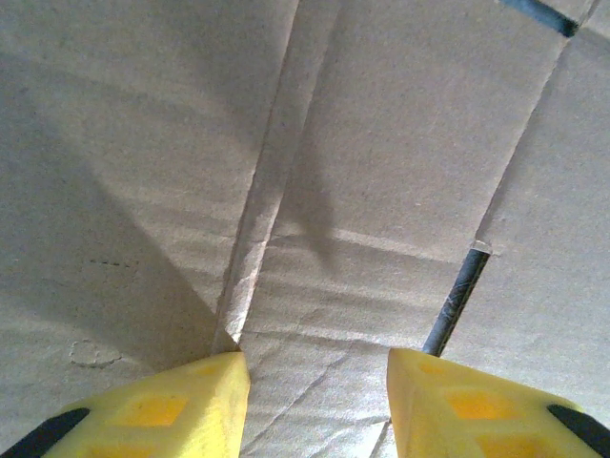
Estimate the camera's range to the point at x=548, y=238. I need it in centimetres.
The depth of the point at x=548, y=238 is 10.3cm.
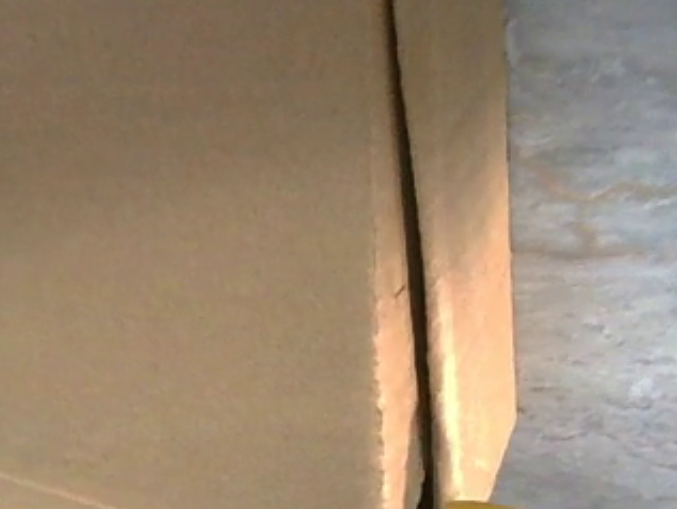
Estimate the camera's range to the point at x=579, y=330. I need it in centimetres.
The depth of the point at x=579, y=330 is 22.2cm.
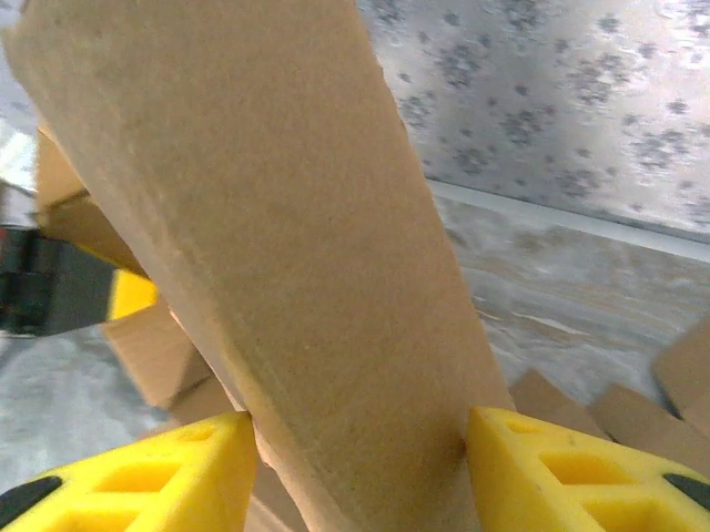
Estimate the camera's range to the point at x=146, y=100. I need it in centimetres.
The depth of the point at x=146, y=100 is 6.3cm.
